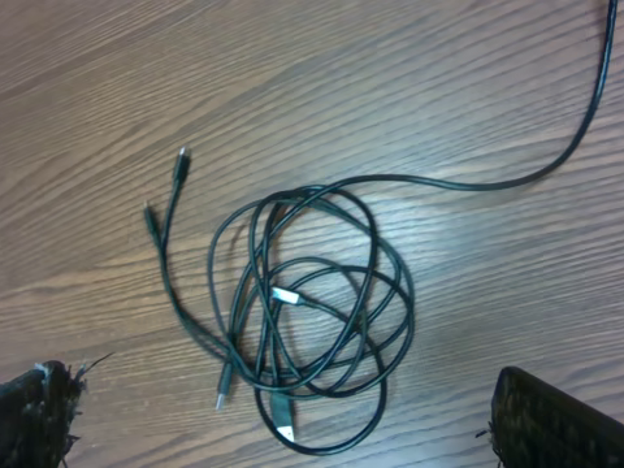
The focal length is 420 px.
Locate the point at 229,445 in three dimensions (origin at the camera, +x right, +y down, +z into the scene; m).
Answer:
(-0.069, 0.175, 0.346)

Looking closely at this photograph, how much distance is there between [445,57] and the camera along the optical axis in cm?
33.4

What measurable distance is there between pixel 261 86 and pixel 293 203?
4.31 inches

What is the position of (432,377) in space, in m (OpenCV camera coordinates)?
(0.088, 0.106, 0.317)

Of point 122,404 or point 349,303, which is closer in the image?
point 349,303

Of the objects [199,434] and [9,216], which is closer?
[199,434]

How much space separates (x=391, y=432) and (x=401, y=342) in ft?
0.221

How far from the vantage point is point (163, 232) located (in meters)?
0.372

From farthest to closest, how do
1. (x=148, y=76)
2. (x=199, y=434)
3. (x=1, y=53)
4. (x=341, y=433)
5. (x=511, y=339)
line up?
(x=1, y=53) → (x=148, y=76) → (x=199, y=434) → (x=341, y=433) → (x=511, y=339)

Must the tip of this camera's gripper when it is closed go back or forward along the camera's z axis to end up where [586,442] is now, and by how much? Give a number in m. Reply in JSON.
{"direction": "back", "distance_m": 0.026}

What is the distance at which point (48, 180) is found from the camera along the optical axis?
16.07 inches

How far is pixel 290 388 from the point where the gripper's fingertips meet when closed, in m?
0.243

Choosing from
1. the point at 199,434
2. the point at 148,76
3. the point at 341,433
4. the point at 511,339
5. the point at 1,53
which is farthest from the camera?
the point at 1,53

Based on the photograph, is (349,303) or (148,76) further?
(148,76)

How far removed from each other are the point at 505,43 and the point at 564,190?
0.120 m

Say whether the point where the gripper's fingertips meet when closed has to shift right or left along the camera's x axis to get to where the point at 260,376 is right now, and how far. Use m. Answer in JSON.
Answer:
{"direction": "left", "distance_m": 0.037}

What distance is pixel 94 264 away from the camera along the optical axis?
38.8 centimetres

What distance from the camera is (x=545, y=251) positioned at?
30.7cm

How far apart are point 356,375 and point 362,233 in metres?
0.110

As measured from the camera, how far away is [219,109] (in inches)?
14.69

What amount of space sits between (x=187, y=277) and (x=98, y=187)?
13.0 centimetres

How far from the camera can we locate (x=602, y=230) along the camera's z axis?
0.301 m

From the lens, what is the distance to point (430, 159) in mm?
330

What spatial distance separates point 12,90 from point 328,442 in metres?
0.469

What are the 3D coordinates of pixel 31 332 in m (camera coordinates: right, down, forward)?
(-0.275, 0.097, 0.398)

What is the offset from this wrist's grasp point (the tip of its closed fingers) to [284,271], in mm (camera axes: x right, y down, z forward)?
(-18, -4, 253)

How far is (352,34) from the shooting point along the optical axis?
0.352 meters
